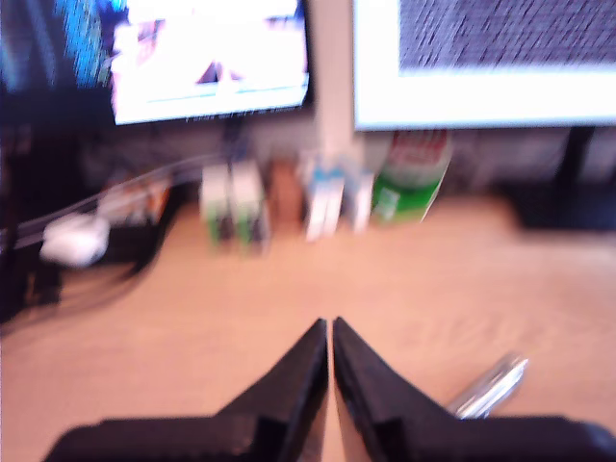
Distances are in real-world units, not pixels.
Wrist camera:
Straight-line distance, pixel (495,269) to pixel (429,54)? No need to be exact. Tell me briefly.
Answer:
The estimated distance from pixel (429,54) to pixel (495,269) is 22 centimeters.
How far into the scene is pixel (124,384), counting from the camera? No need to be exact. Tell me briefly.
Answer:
The z-distance from the camera to pixel (124,384) is 29 centimeters.
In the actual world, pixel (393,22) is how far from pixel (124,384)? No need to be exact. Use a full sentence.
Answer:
The actual distance between pixel (393,22) and pixel (124,384) is close to 39 centimeters.
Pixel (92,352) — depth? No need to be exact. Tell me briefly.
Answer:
The photo places pixel (92,352) at a depth of 31 centimeters.
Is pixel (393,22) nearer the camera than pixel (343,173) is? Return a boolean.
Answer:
True
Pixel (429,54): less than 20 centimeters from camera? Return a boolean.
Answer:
False
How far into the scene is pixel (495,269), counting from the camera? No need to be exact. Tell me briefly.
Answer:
The camera's distance to pixel (495,269) comes out to 38 centimeters.
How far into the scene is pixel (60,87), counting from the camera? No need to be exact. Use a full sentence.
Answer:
From the viewpoint of this photo, pixel (60,87) is 42 centimeters away.
